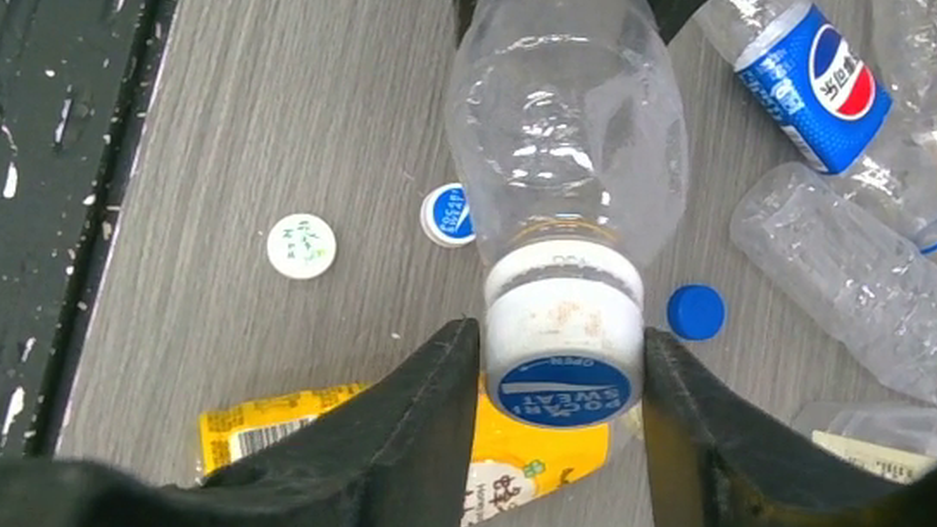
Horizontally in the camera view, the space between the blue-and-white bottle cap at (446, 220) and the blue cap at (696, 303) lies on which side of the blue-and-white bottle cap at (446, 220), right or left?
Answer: right
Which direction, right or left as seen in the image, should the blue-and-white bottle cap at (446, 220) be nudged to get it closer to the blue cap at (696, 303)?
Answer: right
